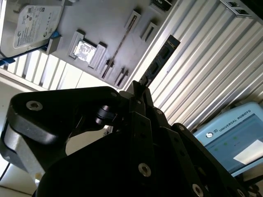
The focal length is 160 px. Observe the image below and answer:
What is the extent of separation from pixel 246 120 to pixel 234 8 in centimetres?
24.3

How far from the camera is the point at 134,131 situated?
81 millimetres

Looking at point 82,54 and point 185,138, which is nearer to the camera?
point 185,138

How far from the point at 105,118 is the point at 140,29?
0.817 feet

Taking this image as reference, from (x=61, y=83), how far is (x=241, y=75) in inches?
16.05

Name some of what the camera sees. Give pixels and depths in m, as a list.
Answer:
- ram [161, 59]: 0.137 m

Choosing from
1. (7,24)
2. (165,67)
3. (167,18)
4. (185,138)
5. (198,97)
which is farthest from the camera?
(198,97)

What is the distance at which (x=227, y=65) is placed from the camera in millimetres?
347

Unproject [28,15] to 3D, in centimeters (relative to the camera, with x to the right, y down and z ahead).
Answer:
(-13.4, -10.8, 21.1)

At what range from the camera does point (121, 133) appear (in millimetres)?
89

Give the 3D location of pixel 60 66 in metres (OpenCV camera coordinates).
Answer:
(-0.156, -0.070, 0.357)

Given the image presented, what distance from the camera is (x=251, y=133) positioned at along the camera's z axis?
0.395 m

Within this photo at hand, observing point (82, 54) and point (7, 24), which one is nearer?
point (7, 24)

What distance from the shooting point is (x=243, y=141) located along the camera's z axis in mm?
411

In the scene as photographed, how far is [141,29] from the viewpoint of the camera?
0.310 metres

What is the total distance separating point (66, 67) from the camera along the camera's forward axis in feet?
1.172

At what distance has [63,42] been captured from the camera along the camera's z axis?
325 millimetres

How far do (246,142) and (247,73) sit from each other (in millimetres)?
183
